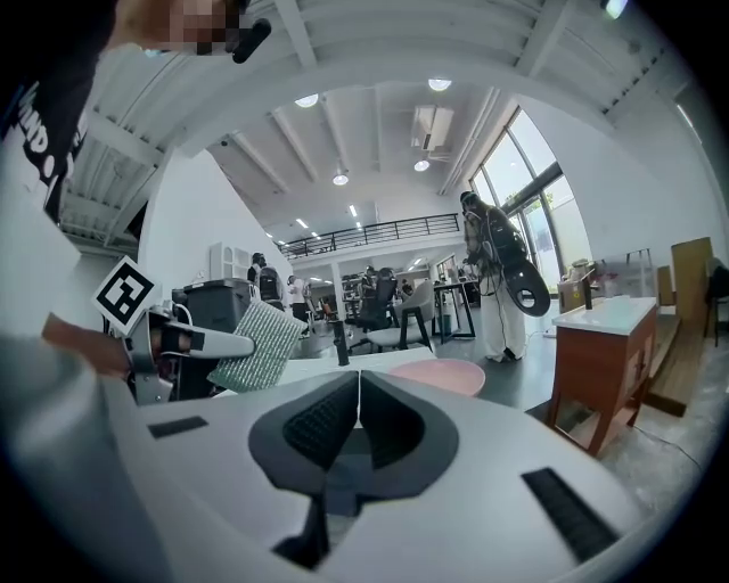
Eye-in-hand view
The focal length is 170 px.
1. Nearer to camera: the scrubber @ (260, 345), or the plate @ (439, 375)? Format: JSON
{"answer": "scrubber"}
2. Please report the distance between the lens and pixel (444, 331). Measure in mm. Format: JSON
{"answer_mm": 2361}
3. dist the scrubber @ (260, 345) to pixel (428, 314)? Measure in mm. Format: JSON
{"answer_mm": 997}
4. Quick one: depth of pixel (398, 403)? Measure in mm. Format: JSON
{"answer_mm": 71}
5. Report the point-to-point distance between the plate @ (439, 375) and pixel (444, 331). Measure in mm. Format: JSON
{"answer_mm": 2242}
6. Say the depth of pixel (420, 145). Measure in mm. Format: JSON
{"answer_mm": 3941}
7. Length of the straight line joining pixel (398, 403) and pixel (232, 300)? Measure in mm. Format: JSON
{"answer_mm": 1562}
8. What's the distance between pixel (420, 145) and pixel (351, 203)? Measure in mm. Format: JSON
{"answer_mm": 3075}
